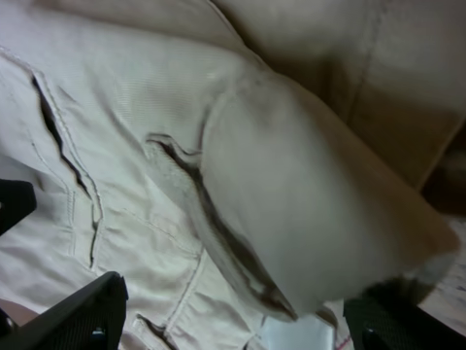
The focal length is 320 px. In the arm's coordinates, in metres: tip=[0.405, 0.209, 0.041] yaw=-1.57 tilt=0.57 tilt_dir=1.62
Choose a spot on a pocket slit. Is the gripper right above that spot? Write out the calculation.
Pocket slit: at (58, 136)
Where the gripper would land: (255, 264)
Error right in the picture ≈ -0.110 m
Error up in the picture ≈ 0.024 m
Picture right, in the arm's axes = (cos(yaw), sin(yaw)) = (cos(-1.57), sin(-1.57)) = (0.001, -1.000)
Picture up, in the arm's axes = (-sin(yaw), cos(yaw)) = (1.000, 0.001)
Move = error right × picture right + error up × picture up = -0.110 × (0.001, -1.000) + 0.024 × (1.000, 0.001) = (0.024, 0.110) m
Target = tip + move = (0.405, 0.209) + (0.024, 0.110) = (0.429, 0.319) m
Length of the move = √(0.024² + 0.110²) = 0.113 m
Lined up (within 0.02 m)? 0.113 ≥ 0.02, so no
